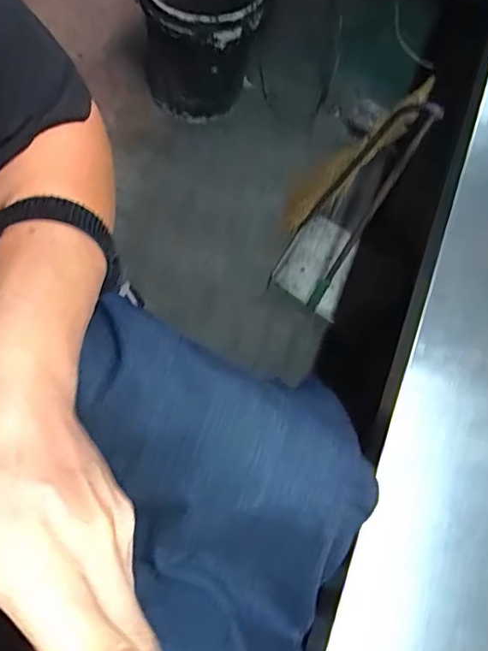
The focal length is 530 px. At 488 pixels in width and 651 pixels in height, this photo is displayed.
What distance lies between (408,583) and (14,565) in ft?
1.290

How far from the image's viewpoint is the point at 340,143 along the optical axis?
1.584 meters

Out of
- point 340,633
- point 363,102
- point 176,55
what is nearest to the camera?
point 340,633

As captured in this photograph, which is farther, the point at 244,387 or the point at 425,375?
the point at 425,375

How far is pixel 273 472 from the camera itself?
0.442 m

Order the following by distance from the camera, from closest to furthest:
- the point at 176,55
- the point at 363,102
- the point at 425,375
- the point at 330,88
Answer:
the point at 425,375 < the point at 176,55 < the point at 363,102 < the point at 330,88

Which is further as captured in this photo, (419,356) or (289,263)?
(289,263)

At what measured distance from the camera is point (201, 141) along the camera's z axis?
1574 mm

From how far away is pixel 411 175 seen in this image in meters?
1.245

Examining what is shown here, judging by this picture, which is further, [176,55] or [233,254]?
[233,254]

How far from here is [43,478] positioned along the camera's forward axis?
0.620 ft

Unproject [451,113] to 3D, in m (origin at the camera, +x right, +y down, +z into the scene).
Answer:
(0.494, -0.509, 1.250)

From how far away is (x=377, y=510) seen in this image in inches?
19.10

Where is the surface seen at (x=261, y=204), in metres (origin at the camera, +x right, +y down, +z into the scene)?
(0.048, -0.335, 1.430)

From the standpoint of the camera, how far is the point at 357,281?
1337 millimetres

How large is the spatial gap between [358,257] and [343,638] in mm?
993

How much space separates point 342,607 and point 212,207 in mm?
1200

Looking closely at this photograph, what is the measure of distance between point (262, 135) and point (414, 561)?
1.221m

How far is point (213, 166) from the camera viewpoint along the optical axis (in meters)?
1.533

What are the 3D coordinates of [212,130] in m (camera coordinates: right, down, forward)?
(-0.094, -0.587, 1.531)

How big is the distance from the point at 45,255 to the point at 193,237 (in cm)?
126.0

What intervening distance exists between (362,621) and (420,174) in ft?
3.401

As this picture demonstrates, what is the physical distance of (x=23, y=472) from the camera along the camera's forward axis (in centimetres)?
18.7
